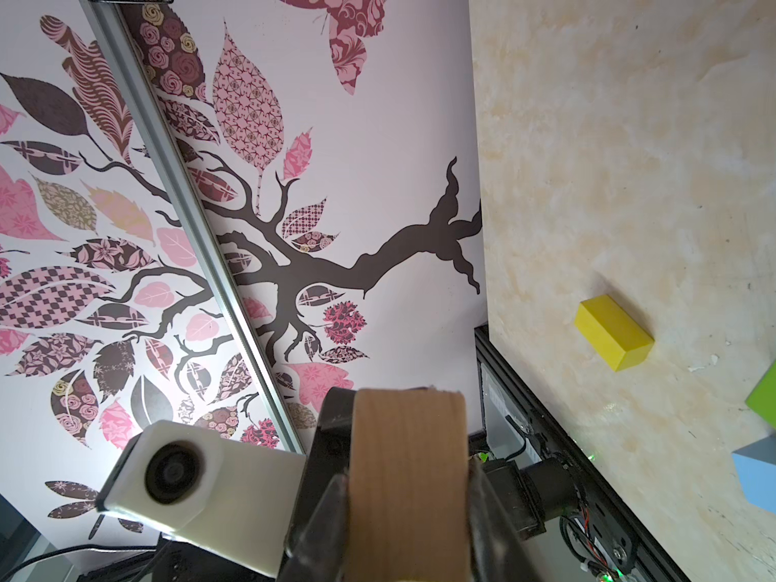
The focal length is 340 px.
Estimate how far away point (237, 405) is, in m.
0.679
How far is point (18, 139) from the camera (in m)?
0.454
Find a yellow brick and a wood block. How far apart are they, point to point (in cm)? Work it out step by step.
Yellow brick: pixel (617, 337), depth ≈ 29.8 cm
Wood block: pixel (409, 446), depth ≈ 8.8 cm
Difference in the image plane ≈ 18.5 cm
Depth difference = 29.8 - 8.8 = 21.0 cm
Total distance = sqrt(difference in the image plane^2 + depth difference^2) = sqrt(18.5^2 + 21.0^2) = 28.0 cm
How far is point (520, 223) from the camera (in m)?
0.455
